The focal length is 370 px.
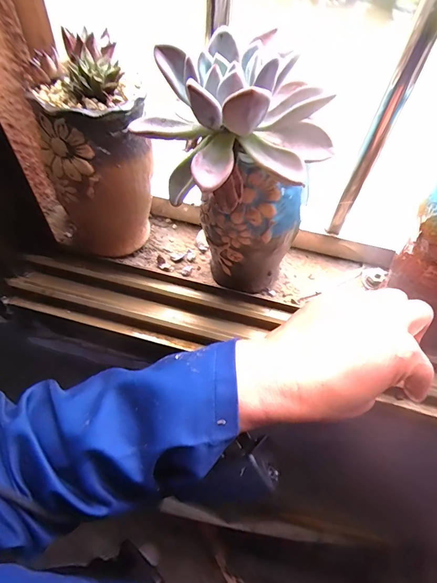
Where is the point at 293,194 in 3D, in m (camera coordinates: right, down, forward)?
(0.049, -0.064, 0.246)

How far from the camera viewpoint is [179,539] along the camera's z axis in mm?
1042

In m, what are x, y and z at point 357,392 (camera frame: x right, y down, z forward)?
(0.076, 0.055, 0.203)

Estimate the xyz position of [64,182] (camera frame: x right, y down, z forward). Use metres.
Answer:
(-0.110, -0.078, 0.266)

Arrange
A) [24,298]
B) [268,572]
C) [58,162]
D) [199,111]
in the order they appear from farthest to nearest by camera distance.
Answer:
[268,572], [24,298], [58,162], [199,111]

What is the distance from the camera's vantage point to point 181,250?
0.360 metres

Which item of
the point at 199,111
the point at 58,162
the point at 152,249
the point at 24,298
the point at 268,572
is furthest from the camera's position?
the point at 268,572

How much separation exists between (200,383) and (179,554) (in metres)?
1.071

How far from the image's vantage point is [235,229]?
0.257 m

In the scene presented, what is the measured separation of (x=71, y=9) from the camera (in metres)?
0.273

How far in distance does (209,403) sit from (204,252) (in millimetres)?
183

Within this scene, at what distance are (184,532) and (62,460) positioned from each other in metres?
1.008

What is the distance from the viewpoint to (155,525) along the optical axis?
1.027m

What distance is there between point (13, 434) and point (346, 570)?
3.302 ft

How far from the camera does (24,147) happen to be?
300 millimetres

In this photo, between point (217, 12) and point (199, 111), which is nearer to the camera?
point (199, 111)

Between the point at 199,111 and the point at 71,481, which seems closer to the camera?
the point at 199,111

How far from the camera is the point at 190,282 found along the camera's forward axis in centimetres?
33.5

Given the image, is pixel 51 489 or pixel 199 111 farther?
pixel 51 489

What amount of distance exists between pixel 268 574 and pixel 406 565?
363 mm

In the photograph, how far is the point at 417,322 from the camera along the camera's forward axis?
8.87 inches

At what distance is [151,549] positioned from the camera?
1026 millimetres

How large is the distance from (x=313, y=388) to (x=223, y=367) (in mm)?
51
